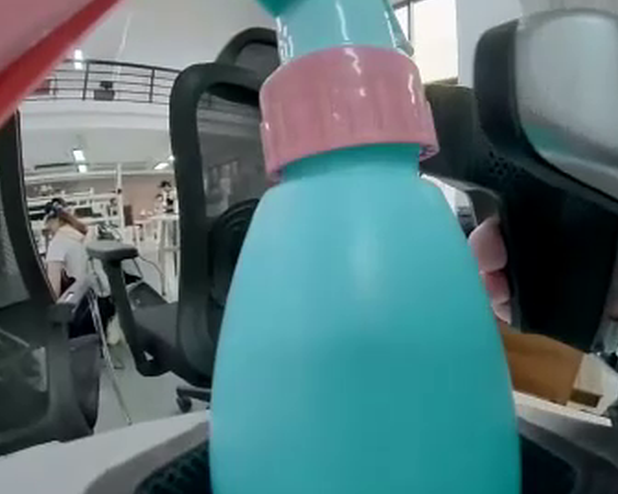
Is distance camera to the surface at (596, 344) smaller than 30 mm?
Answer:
No.
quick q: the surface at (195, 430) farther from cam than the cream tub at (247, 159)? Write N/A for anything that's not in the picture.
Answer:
N/A
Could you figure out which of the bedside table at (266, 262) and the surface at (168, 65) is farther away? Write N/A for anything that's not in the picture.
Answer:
N/A
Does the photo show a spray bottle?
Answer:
Yes.
